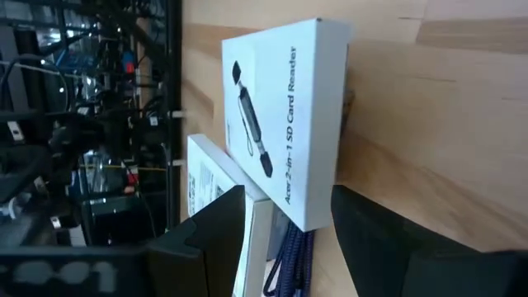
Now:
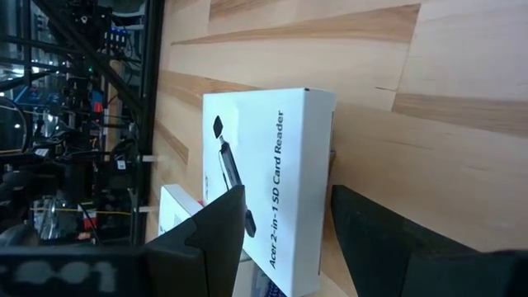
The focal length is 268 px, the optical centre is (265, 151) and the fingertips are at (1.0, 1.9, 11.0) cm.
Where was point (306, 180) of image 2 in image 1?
[318, 117]
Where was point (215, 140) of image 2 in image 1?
[235, 87]
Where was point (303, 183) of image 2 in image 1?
[315, 120]
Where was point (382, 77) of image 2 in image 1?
[407, 6]
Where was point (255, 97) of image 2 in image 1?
[269, 36]
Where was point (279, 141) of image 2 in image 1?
[292, 78]
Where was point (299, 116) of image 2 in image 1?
[312, 50]
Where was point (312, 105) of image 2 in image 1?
[325, 37]
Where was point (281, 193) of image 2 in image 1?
[295, 131]
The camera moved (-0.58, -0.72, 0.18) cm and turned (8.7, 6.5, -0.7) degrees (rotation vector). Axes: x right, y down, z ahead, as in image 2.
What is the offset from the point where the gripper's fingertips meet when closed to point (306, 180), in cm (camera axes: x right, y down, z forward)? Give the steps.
Match in image 1: (318, 117)
Lens distortion: small
With the camera's turn undone = (318, 117) rotated by (-8.7, -6.5, 0.7) degrees = (287, 159)
Disparity in y = 159 − 180 = -21 px
Pixels from centre = 159 − 151 = 8 px
Depth = (focal length × move down − pixels from centre × move ahead) / disparity = (268 × (-0.72) − 8 × 0.18) / (-21) = (-192.96 − 1.44) / (-21) = -194.4 / (-21) = 9.3 cm
Right of the camera = (x − centre x) × depth / focal length = (306 − 265) × 9.3 / 268 = 1.4 cm
Down from the camera = (y − centre y) × depth / focal length = (180 − 151) × 9.3 / 268 = 1.0 cm
Offset = (right, down, depth) − fingertips = (1.4, 1.0, 9.3) − (1.0, 1.9, 11.0) = (0.4, -0.9, -1.7) cm
Between the fingers? maybe
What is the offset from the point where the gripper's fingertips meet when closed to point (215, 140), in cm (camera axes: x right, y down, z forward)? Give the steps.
Match in image 1: (235, 87)
Lens distortion: small, but there's too little parallax to triangulate reliably
Depth ≈ 15.4 cm
Right of the camera = (x − centre x) × depth / focal length = (215 − 265) × 15.4 / 268 = -2.9 cm
Down from the camera = (y − centre y) × depth / focal length = (140 − 151) × 15.4 / 268 = -0.6 cm
Offset = (right, down, depth) − fingertips = (-2.9, -0.6, 15.4) − (1.0, 1.9, 11.0) = (-3.9, -2.5, 4.4) cm
Between the fingers? no
